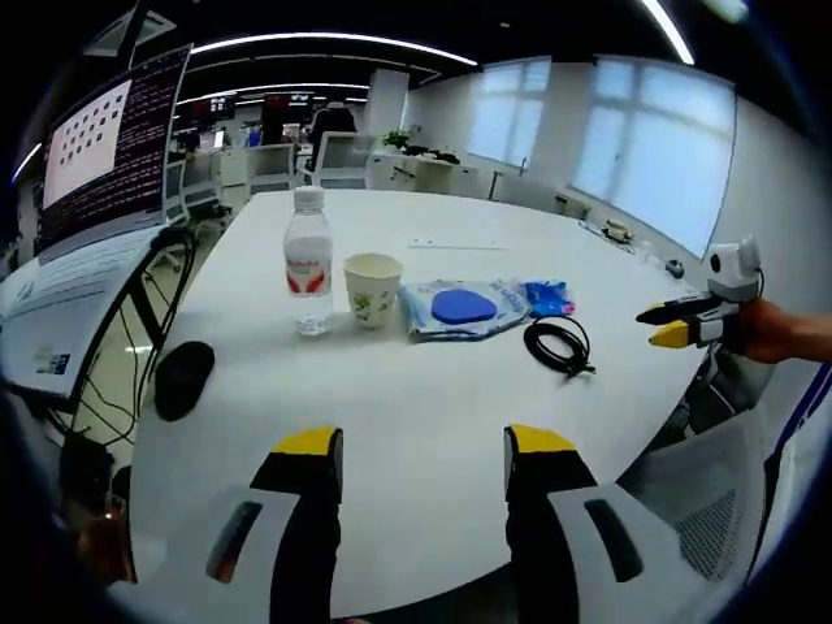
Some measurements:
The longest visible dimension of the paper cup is 100 millimetres.
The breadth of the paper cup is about 60 millimetres.
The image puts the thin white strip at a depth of 671 millimetres.
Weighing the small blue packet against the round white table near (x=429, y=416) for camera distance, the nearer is the round white table.
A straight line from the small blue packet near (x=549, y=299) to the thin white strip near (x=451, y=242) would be 289 millimetres long.
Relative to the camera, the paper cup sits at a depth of 313 millimetres.
